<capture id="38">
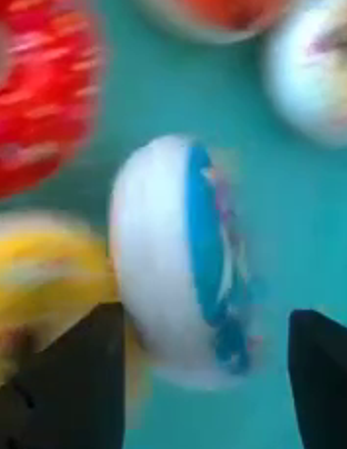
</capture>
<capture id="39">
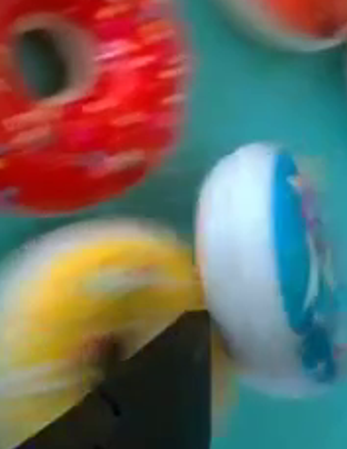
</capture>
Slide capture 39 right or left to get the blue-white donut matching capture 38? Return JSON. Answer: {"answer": "left"}
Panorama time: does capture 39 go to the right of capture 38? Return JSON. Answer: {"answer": "no"}
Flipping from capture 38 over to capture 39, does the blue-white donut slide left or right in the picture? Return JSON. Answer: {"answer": "right"}
